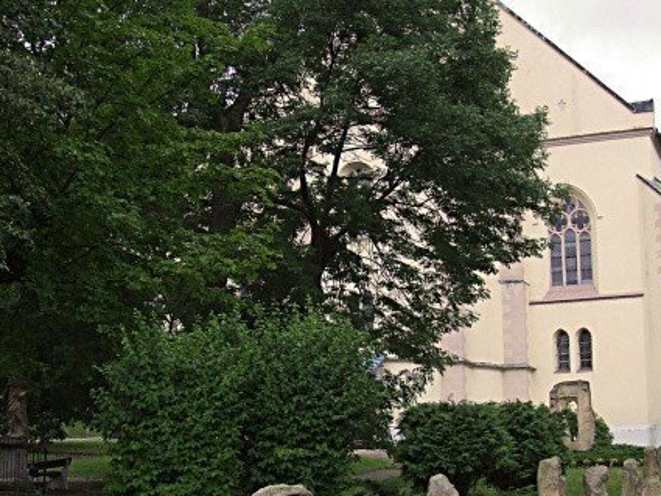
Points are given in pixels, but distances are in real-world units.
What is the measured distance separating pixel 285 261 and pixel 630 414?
26.5 metres

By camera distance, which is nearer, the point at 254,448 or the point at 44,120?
the point at 254,448

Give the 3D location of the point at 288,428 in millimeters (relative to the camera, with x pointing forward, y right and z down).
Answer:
(14862, -545, 2350)

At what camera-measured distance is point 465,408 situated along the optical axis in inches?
760

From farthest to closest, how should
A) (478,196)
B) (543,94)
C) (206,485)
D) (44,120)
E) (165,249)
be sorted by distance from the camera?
(543,94) → (478,196) → (165,249) → (44,120) → (206,485)

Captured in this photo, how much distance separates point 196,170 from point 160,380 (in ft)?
25.2

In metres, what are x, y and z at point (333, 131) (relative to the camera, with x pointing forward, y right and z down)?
(25.37, 0.08, -2.52)

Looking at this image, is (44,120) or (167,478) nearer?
(167,478)

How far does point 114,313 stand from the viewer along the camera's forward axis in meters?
20.7

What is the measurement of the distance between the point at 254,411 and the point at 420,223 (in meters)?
12.9

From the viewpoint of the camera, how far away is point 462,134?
24.3m

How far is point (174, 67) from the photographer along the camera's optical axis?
20710mm

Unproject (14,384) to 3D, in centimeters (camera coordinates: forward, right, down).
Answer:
(2924, -800, 349)

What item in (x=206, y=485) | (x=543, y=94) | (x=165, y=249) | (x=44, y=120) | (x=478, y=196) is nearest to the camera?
(x=206, y=485)

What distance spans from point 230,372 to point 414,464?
215 inches

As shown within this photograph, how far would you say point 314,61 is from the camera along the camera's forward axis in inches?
1007

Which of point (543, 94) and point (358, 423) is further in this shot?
point (543, 94)

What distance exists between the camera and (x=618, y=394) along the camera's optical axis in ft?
157

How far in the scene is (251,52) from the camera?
23844 millimetres

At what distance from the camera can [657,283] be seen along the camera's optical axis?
4816 cm

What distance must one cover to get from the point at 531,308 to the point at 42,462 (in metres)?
27.0

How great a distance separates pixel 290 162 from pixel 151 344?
10934 mm

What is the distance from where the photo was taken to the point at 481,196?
25.6 m
